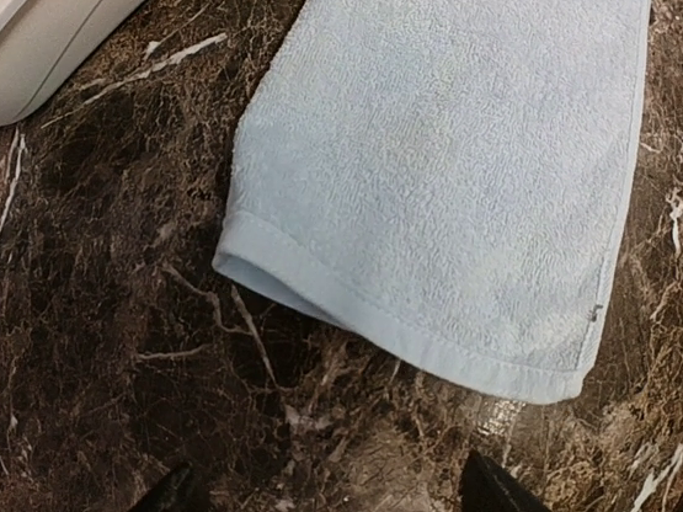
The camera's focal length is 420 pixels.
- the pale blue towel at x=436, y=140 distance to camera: 16.4 cm
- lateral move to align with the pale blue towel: 4.2 cm right
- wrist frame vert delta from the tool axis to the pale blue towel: 6.5 cm up
